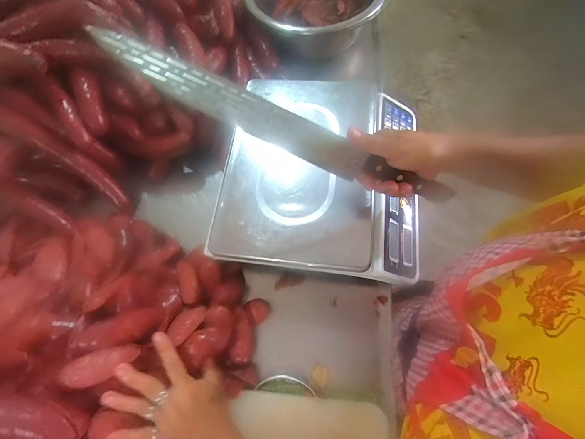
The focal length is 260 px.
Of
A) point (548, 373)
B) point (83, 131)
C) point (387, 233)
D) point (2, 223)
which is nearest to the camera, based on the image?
point (548, 373)

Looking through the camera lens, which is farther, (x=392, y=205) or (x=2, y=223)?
(x=2, y=223)

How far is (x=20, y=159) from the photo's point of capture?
0.435m

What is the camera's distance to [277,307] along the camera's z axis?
17.07 inches

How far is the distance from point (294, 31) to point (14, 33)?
17.47 inches

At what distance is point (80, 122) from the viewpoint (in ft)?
1.388

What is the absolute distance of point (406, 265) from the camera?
0.391 meters

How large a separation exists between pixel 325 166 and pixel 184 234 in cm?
31.3

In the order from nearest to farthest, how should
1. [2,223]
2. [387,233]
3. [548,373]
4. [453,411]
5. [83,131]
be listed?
1. [548,373]
2. [453,411]
3. [387,233]
4. [83,131]
5. [2,223]

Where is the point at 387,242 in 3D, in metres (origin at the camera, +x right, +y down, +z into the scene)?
(0.138, 0.034, 0.377)

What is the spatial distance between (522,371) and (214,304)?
1.142 ft

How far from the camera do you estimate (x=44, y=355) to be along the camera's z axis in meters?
0.316

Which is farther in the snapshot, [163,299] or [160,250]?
[160,250]

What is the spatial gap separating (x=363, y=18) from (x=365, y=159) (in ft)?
1.304

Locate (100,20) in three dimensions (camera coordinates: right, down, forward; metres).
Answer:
(-0.278, -0.288, 0.378)

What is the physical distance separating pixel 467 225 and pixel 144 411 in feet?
5.196

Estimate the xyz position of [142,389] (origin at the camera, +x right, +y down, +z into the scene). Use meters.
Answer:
(-0.175, 0.198, 0.304)

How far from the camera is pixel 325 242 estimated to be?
1.188ft

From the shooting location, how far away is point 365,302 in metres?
0.421

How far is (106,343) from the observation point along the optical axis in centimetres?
32.7

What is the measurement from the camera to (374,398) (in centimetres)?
37.1

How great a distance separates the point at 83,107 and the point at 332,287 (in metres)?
0.504

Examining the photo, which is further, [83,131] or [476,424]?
[83,131]
